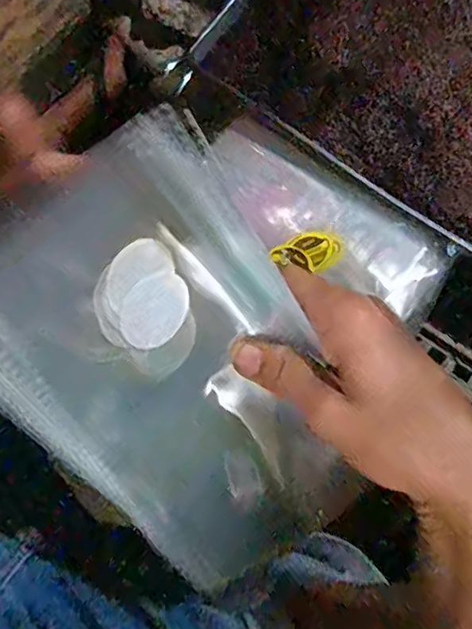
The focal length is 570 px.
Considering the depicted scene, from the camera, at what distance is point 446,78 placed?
1.590 feet

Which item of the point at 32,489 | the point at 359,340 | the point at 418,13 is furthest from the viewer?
the point at 418,13

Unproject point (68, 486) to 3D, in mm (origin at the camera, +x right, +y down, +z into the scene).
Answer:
(-112, 112, 419)

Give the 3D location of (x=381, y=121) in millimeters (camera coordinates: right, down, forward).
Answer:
(134, -178, 499)

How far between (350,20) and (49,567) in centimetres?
48.7

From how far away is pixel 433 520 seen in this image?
10.24 inches

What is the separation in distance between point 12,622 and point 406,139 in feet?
1.503

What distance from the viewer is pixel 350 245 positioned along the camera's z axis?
458 mm

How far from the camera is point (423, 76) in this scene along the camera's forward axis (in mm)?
487

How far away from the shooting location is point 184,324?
0.286 m

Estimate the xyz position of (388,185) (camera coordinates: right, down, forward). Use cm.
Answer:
(13.9, -11.9, 50.2)

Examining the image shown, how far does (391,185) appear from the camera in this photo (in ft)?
1.643

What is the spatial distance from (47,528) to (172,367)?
0.596ft

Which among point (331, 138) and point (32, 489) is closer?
point (32, 489)

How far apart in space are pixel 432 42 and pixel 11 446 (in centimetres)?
47.6

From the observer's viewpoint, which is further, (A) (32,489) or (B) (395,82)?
(B) (395,82)

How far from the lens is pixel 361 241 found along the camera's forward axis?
0.459m

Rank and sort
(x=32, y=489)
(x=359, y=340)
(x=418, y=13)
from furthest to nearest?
(x=418, y=13)
(x=32, y=489)
(x=359, y=340)

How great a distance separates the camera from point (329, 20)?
0.487 meters

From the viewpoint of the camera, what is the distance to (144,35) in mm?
742

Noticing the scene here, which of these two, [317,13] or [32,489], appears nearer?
[32,489]

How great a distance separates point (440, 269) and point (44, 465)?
0.325 meters
